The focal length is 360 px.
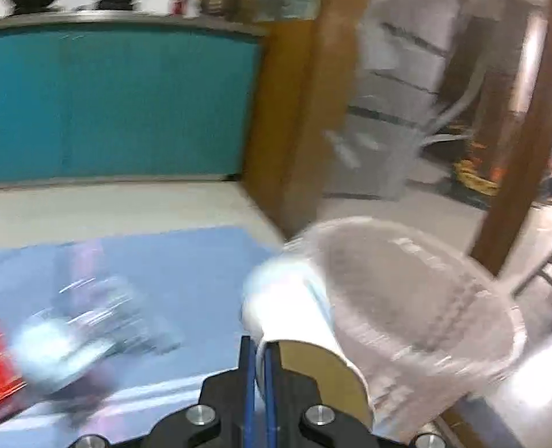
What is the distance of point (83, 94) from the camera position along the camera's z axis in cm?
126.3

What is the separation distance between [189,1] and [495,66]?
1668 mm

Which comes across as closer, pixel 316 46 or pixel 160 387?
pixel 160 387

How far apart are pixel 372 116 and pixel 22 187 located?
58.12 inches

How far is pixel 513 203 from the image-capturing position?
578 millimetres

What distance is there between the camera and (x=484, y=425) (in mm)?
658

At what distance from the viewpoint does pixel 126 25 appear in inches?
47.29

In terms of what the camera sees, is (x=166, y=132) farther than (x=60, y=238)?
Yes

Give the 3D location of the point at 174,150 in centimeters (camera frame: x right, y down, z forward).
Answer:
(-47.0, -34.8, 158.3)

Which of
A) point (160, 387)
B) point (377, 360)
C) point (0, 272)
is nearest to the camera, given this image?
point (160, 387)

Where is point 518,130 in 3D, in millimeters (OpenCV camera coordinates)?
(472, -193, 554)

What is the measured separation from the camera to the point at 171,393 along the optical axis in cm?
24.3

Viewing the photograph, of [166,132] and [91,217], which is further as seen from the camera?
[166,132]

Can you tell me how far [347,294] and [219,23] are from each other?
1.354m

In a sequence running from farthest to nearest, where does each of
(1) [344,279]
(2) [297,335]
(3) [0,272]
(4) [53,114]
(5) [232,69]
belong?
1. (5) [232,69]
2. (4) [53,114]
3. (1) [344,279]
4. (3) [0,272]
5. (2) [297,335]

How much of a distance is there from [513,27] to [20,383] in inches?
36.54

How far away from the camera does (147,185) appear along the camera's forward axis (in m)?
1.583

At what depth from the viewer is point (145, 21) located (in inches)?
48.05

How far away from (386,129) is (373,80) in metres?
0.161

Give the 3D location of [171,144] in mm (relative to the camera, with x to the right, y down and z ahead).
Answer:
(-475, -374, 1562)

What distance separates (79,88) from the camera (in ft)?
4.083

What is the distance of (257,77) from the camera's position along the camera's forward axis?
1582 millimetres

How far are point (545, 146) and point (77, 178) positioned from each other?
5.483 ft
